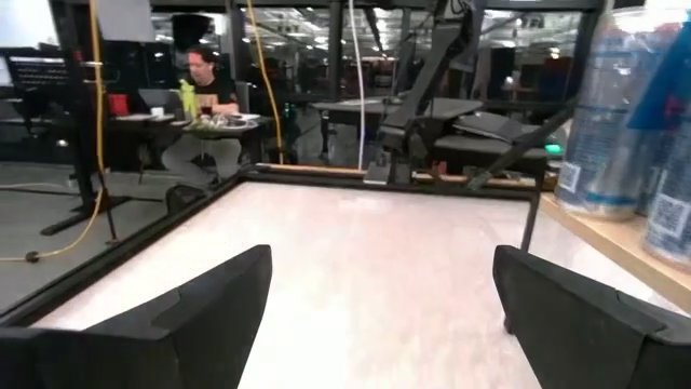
> Please compare the spot at (404, 350) and the spot at (52, 198) and say which is nearer to the camera.
In the comparison between the spot at (404, 350) and the spot at (52, 198), the closer to the camera is the spot at (404, 350).
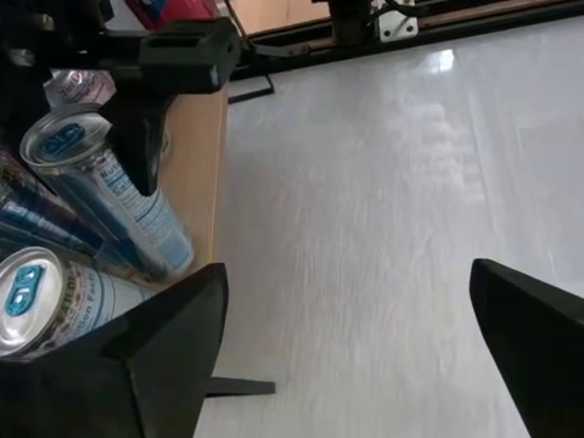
> Please compare the spot at (175, 91) and the spot at (535, 69) and say which is nearer to the camera.
In the comparison between the spot at (175, 91) and the spot at (535, 69), the closer to the camera is the spot at (175, 91).
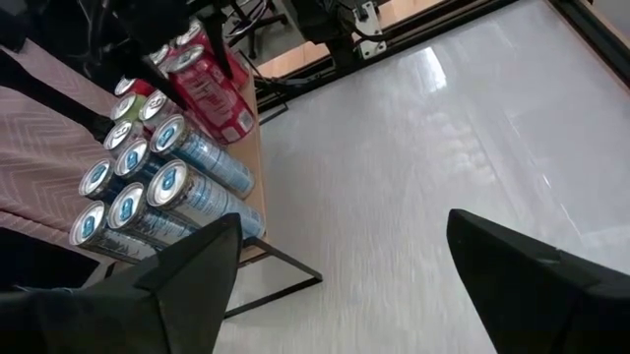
> Please compare the spot at (506, 323) and the spot at (622, 203) and say which is nearer to the camera.
In the comparison between the spot at (506, 323) and the spot at (622, 203), the closer to the camera is the spot at (506, 323).
